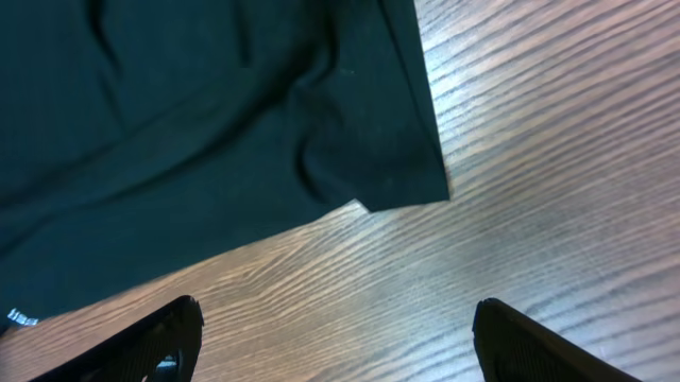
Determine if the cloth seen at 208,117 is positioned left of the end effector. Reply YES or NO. YES
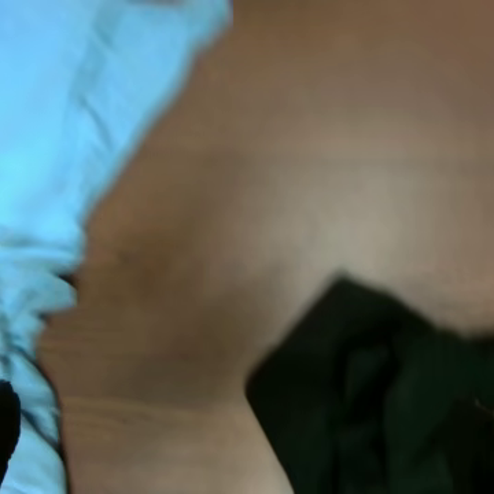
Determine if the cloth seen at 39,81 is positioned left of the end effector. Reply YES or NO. YES
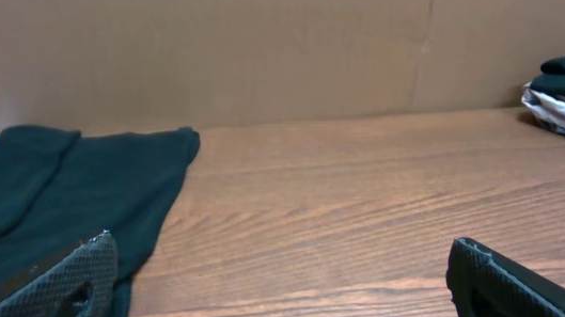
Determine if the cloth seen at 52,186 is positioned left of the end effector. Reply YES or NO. YES
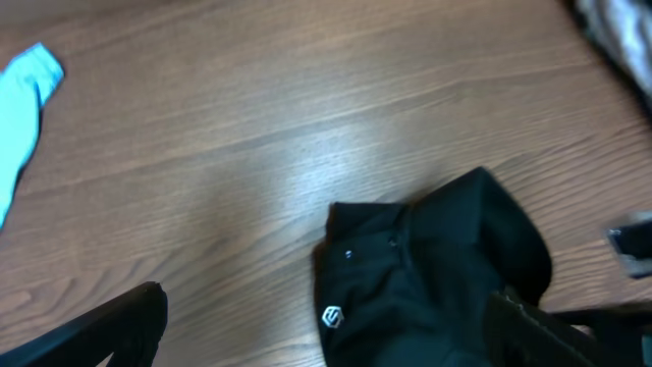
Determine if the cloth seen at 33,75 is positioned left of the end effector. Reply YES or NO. YES
